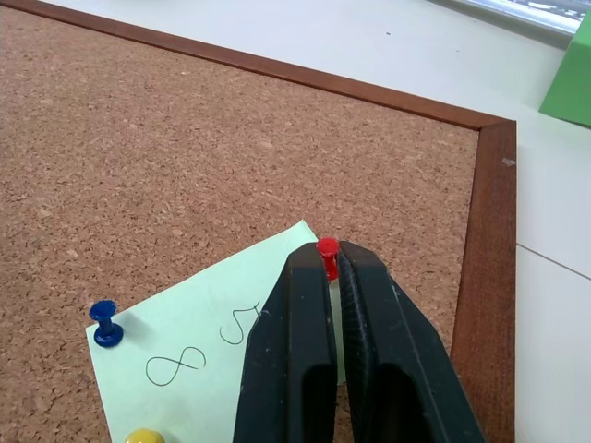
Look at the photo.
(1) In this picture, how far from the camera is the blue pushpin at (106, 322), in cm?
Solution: 9.7 centimeters
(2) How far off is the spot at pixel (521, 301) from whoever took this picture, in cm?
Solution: 13.5 centimeters
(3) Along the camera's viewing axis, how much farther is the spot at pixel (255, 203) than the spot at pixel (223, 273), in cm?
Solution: 2.3 centimeters
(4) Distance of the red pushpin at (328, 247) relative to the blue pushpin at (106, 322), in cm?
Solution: 6.4 centimeters
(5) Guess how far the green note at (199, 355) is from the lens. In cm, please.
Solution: 10.4 centimeters
